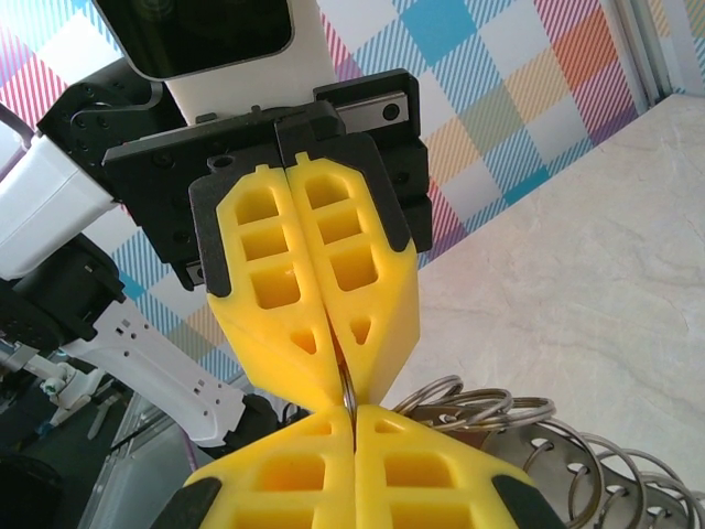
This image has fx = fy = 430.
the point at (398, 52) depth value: 64.4 centimeters
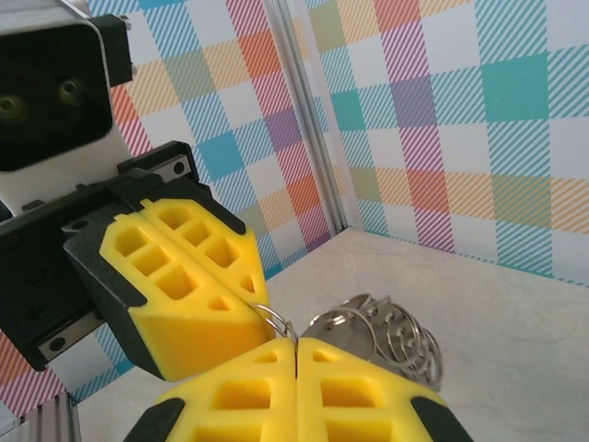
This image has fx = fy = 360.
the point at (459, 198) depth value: 67.2 centimeters
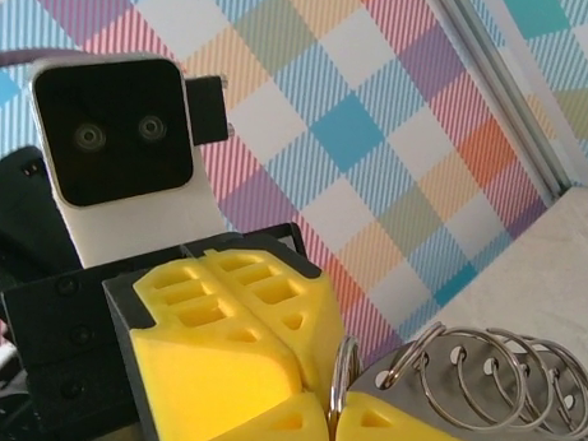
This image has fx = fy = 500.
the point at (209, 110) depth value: 17.6 centimeters
